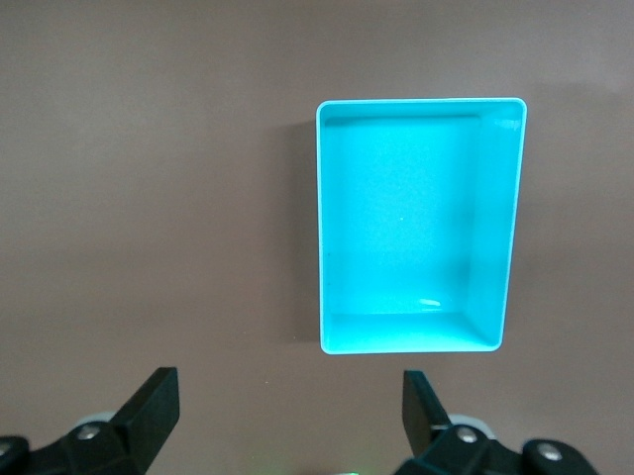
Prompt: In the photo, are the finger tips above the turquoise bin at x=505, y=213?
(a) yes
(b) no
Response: (b) no

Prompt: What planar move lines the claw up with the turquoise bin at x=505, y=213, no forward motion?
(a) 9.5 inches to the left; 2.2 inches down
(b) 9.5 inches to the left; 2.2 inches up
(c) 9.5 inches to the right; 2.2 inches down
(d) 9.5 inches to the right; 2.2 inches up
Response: (d) 9.5 inches to the right; 2.2 inches up

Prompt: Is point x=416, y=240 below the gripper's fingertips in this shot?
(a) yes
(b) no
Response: (b) no

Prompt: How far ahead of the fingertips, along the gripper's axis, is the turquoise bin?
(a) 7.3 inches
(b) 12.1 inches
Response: (b) 12.1 inches

